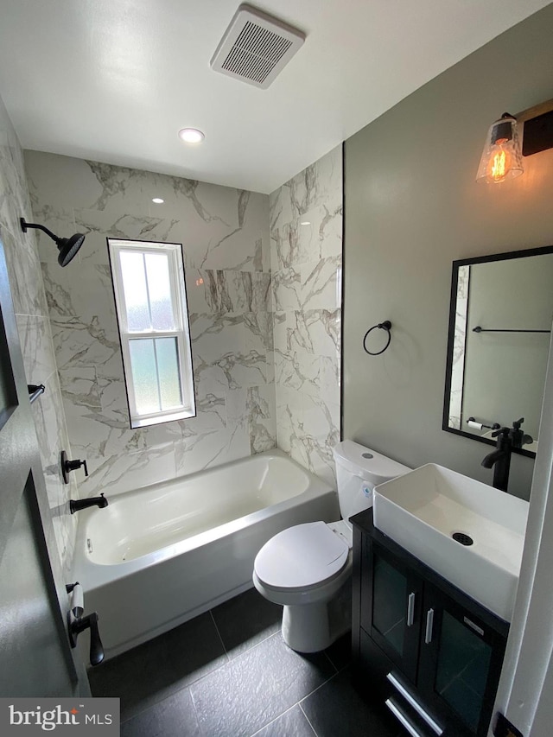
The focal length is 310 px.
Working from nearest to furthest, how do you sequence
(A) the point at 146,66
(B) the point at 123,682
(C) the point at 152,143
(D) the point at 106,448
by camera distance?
(A) the point at 146,66
(B) the point at 123,682
(C) the point at 152,143
(D) the point at 106,448

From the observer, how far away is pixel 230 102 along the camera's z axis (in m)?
1.40

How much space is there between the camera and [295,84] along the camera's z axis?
1302 millimetres

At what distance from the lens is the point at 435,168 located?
1.33m

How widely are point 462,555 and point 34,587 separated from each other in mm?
1046

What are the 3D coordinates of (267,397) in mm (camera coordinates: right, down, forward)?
(-79, 256, 2711)

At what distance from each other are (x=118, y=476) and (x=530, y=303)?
8.16ft

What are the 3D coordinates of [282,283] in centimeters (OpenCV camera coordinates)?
(5, -67, 245)

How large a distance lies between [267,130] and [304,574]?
7.21 ft

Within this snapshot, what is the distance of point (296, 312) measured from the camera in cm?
234

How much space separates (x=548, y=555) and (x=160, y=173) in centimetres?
253

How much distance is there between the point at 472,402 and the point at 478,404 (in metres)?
0.02

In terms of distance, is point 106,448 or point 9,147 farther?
point 106,448

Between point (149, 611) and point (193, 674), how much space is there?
35 cm

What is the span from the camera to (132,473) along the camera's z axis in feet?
7.34

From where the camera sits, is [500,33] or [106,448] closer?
[500,33]

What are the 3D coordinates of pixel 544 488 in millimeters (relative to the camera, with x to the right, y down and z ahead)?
(327, 146, 379)

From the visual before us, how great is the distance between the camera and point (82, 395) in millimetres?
2016

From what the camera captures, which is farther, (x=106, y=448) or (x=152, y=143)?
(x=106, y=448)

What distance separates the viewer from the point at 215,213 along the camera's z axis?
2.29 meters

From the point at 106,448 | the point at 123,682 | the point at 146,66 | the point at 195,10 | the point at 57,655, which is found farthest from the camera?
the point at 106,448

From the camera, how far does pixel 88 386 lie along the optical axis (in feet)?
6.65

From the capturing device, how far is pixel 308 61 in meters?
1.19
